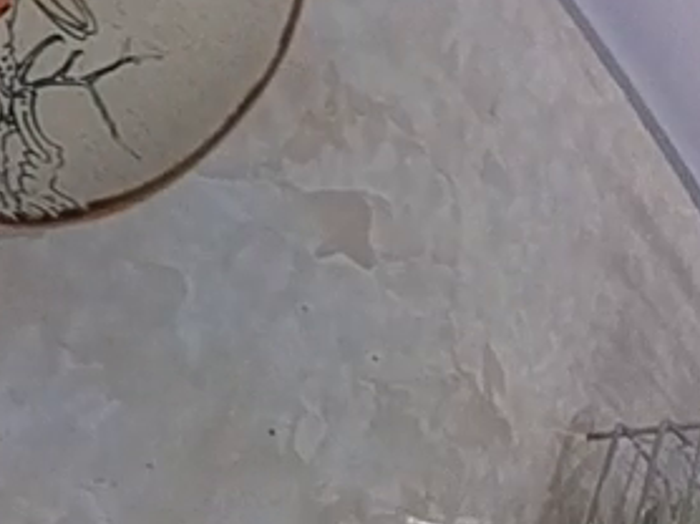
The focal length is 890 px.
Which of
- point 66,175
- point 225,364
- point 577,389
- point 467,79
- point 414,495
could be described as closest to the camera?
point 66,175

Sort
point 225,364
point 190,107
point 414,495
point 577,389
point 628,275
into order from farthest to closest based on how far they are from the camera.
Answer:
point 628,275 → point 577,389 → point 414,495 → point 225,364 → point 190,107

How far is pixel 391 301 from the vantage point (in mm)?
350

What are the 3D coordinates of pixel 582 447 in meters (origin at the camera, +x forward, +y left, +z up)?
(0.455, -0.124, -0.098)

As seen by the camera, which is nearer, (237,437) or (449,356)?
(237,437)

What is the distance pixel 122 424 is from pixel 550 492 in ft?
0.81

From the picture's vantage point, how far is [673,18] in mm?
480

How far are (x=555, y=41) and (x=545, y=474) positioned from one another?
0.22m

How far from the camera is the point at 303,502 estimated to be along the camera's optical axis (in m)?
0.31

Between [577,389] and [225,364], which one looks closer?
[225,364]

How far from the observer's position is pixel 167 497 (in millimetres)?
273

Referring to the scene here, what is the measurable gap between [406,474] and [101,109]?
0.19 metres

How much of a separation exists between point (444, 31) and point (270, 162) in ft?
0.40

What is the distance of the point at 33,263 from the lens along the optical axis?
0.24 metres

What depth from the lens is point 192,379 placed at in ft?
0.92

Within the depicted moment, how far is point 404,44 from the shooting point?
14.24 inches

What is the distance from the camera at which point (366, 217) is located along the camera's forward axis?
1.123 ft

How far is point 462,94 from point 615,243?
15.1cm

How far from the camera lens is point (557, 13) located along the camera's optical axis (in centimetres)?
45.0

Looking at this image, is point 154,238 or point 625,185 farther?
point 625,185

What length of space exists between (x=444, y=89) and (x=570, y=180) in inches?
4.21

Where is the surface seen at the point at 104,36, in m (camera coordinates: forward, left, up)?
(0.251, 0.072, 0.067)

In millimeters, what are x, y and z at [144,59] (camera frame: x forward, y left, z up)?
(259, 62, 61)
